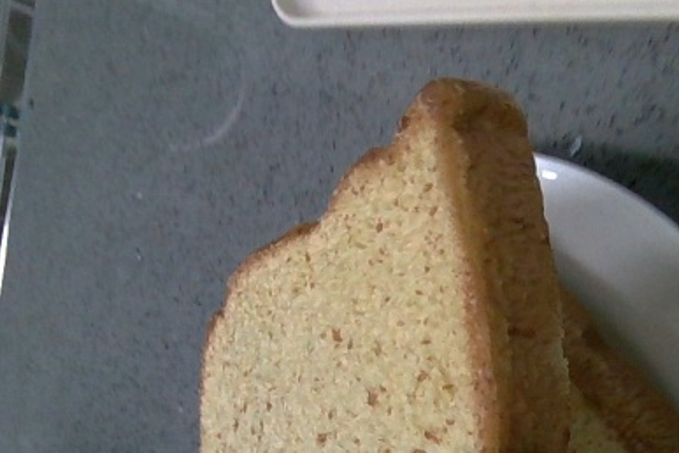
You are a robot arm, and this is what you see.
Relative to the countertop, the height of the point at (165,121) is 0.000 m.
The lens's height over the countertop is 0.180 m.
